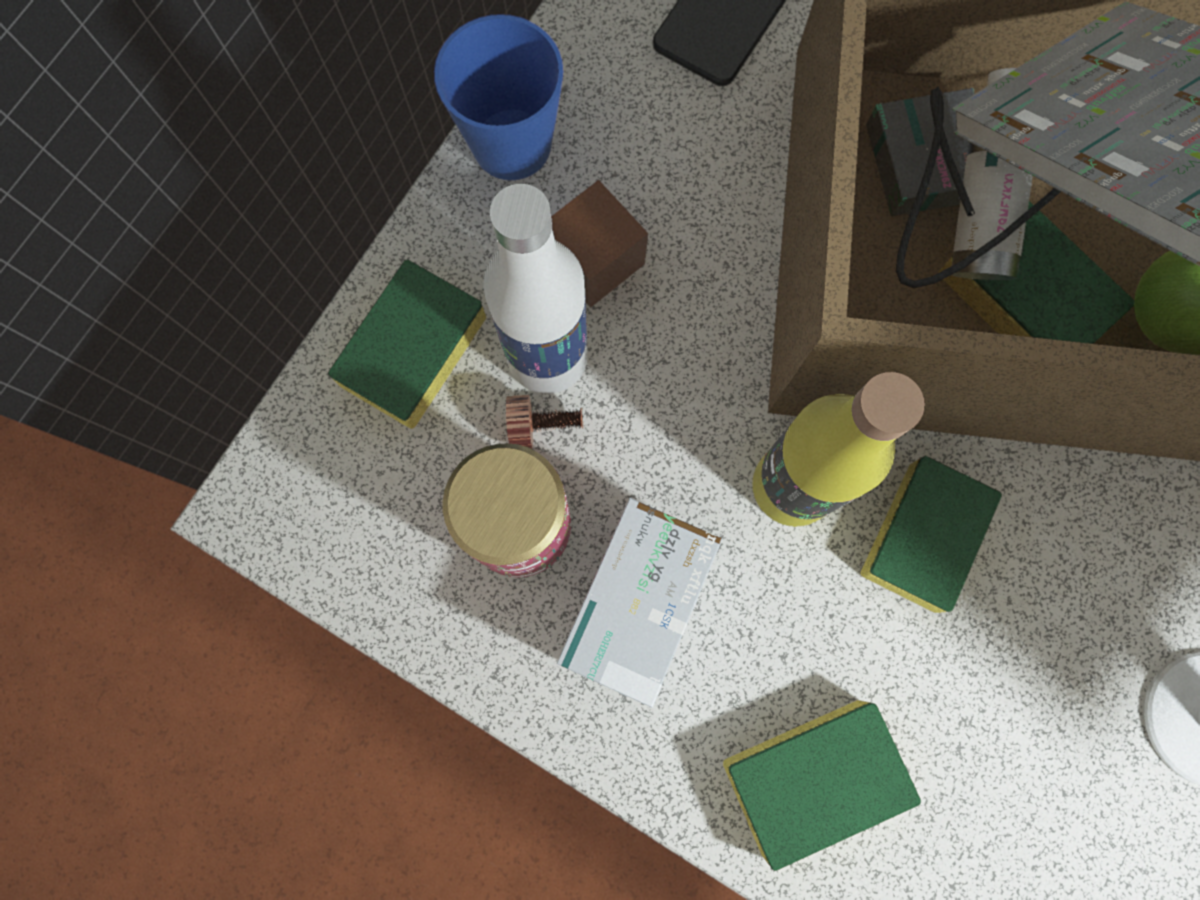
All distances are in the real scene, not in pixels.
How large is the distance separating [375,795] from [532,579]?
1.031 metres

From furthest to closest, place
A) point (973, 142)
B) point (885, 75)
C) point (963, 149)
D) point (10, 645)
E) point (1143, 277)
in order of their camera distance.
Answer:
1. point (10, 645)
2. point (885, 75)
3. point (963, 149)
4. point (1143, 277)
5. point (973, 142)

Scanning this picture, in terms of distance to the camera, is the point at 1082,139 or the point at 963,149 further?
the point at 963,149

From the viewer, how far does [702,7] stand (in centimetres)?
73.6

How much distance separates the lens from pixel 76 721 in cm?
153.3

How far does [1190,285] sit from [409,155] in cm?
90.4

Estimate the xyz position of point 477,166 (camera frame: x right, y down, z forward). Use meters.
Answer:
(-0.095, -0.220, 0.716)

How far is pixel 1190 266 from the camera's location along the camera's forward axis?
60.2 cm

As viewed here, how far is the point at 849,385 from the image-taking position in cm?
58.7

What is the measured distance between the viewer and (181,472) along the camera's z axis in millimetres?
1096

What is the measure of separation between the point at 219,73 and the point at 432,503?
0.440 metres

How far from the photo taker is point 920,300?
689 mm

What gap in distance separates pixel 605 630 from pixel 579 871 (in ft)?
3.523

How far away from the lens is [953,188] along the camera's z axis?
67.6 cm

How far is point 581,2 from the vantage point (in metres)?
0.746

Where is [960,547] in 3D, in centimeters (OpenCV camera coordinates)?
(24.4, 6.6, 62.4)
